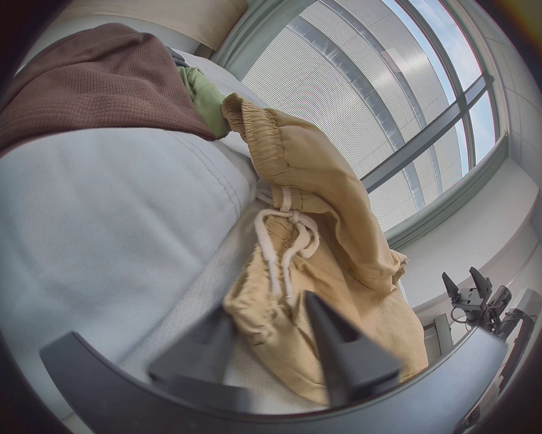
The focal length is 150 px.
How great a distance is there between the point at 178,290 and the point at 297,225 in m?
0.107

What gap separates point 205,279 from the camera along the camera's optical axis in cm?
7.6

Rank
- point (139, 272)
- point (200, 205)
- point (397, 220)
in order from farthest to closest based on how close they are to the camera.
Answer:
point (397, 220) → point (200, 205) → point (139, 272)

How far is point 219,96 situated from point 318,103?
3.589 ft

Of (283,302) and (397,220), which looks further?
(397,220)

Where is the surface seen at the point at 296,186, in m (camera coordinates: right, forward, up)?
(0.024, 0.134, 0.029)

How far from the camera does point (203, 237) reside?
0.074 meters

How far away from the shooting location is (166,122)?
0.074m

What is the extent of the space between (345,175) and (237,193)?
0.082 meters

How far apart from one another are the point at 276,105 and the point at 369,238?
1.140 meters

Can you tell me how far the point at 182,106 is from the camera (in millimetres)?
96

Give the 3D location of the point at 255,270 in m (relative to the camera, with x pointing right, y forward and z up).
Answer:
(-0.009, 0.086, -0.032)

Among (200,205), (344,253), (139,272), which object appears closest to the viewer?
(139,272)

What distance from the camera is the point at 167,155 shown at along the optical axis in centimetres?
6.8

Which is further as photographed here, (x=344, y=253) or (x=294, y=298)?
(x=344, y=253)

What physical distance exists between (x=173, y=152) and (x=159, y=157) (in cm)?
1.1

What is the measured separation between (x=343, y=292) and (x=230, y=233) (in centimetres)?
12.0

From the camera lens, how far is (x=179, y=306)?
0.061m

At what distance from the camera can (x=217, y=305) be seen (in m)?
0.072

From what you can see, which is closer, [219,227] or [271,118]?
[219,227]

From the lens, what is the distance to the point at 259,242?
102 millimetres

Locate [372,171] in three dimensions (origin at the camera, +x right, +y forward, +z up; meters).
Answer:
(0.961, 1.186, 0.433)

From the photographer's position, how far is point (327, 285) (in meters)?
0.118
